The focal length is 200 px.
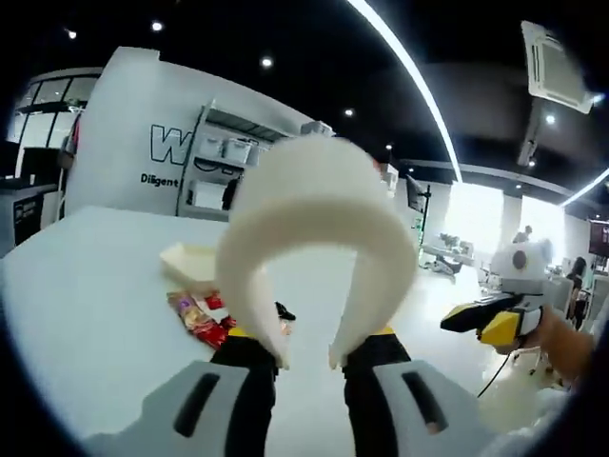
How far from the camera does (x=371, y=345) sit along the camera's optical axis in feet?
0.228

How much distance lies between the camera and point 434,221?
4.593 metres

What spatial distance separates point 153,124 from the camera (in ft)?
5.398

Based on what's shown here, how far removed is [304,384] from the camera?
15.7 centimetres

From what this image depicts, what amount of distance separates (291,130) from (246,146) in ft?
4.510

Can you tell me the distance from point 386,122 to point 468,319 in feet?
13.352

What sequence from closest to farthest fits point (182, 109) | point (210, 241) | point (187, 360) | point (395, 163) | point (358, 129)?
point (187, 360) < point (210, 241) < point (182, 109) < point (358, 129) < point (395, 163)

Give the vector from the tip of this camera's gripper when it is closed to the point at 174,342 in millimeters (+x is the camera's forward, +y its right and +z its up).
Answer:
(34, -145, -74)

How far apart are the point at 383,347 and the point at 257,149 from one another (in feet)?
7.754

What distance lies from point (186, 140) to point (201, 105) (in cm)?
53.1

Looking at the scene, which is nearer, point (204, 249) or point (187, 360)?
point (187, 360)

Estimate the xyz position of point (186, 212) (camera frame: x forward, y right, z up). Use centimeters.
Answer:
(202.1, -140.6, 18.7)

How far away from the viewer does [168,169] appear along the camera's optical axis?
6.486 feet

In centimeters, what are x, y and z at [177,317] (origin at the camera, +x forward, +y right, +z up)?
(20.2, -17.0, -11.5)

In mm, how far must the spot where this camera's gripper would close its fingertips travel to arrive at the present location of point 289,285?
301

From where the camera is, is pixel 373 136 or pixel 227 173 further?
pixel 373 136

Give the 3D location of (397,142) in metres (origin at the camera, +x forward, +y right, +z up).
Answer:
(4.043, 2.065, 2.013)

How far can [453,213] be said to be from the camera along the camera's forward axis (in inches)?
168.19

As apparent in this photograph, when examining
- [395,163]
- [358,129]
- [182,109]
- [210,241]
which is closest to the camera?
[210,241]

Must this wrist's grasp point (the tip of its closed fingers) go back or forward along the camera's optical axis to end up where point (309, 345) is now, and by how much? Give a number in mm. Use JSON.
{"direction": "forward", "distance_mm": 103}

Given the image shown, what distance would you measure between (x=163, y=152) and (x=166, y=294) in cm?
248.0

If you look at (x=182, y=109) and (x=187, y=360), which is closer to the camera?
(x=187, y=360)

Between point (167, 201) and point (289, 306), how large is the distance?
2.508m

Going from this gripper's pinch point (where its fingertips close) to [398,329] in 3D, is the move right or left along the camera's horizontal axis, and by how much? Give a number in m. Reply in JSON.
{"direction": "right", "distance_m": 0.157}

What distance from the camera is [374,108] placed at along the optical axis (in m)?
2.899

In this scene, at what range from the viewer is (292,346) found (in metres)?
0.219

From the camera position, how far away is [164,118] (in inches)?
67.70
